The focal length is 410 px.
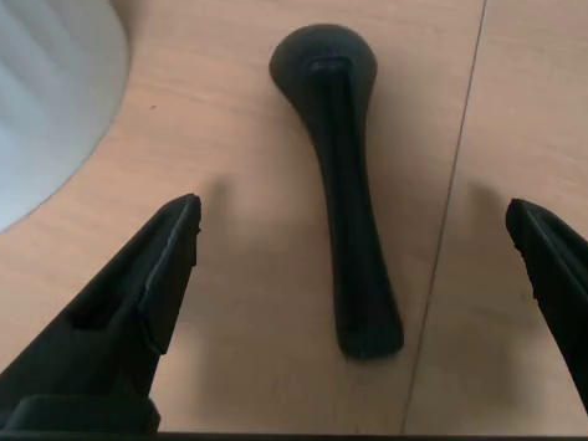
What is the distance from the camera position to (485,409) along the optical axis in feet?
0.465

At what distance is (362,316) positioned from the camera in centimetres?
14.2

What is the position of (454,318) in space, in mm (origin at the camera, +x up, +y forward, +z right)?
(-38, 154, 63)

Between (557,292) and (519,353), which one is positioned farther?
(519,353)

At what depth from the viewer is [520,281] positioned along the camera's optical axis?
0.155m

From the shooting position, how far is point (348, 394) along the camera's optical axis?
0.147 metres

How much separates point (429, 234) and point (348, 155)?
0.151 ft

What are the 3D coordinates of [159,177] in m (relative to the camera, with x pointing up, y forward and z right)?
(0.019, 0.182, -0.058)

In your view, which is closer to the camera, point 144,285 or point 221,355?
point 144,285

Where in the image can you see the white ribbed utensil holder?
(5, 108)

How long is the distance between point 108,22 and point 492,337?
211 millimetres

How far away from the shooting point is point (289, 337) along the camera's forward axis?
0.157 m

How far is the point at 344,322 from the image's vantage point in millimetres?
144

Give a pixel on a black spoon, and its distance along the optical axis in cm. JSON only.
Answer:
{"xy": [343, 220], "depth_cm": 15.3}

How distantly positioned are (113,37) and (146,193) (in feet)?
0.241

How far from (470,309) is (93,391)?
0.438ft

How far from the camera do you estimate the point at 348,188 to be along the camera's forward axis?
0.513 feet

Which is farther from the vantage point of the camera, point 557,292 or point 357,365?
point 357,365

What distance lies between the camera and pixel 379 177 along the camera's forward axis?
0.171 m
